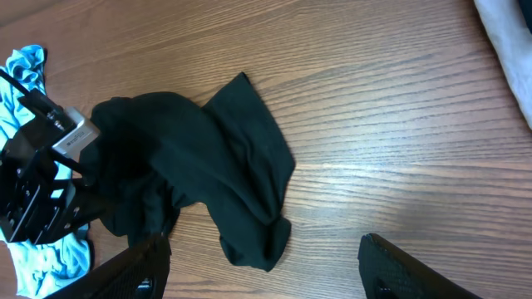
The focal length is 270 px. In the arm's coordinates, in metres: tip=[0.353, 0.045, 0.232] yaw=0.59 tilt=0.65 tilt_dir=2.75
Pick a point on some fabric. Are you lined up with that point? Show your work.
Fabric: at (501, 15)
Going straight down, the gripper lands at: (344, 197)
Error right in the image ≈ 0.139 m
Error up in the image ≈ 0.163 m
Image right, in the arm's axes = (cos(yaw), sin(yaw)) = (cos(0.59), sin(0.59)) = (0.831, 0.556)
Image up, in the arm's axes = (-sin(yaw), cos(yaw)) = (-0.556, 0.831)
Move = error right * image right + error up * image up = 0.139 * (0.831, 0.556) + 0.163 * (-0.556, 0.831) = (0.025, 0.213) m
Goal = tip + move = (0.353, 0.045) + (0.025, 0.213) = (0.378, 0.258) m
Length of the move = sqrt(0.025^2 + 0.213^2) = 0.214 m
Lined up (within 0.02 m)? 0.214 >= 0.02, so no
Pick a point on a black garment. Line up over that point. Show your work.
Black garment: at (178, 154)
Going straight down, the gripper lands at: (344, 197)
Error right in the image ≈ -0.212 m
Error up in the image ≈ 0.053 m
Image right, in the arm's axes = (cos(yaw), sin(yaw)) = (cos(0.59), sin(0.59)) = (0.831, 0.556)
Image up, in the arm's axes = (-sin(yaw), cos(yaw)) = (-0.556, 0.831)
Move = error right * image right + error up * image up = -0.212 * (0.831, 0.556) + 0.053 * (-0.556, 0.831) = (-0.206, -0.074) m
Goal = tip + move = (0.353, 0.045) + (-0.206, -0.074) = (0.147, -0.029) m
Length of the move = sqrt((-0.206)^2 + (-0.074)^2) = 0.219 m
Lined up before moving (within 0.02 m)? 0.219 >= 0.02, so no
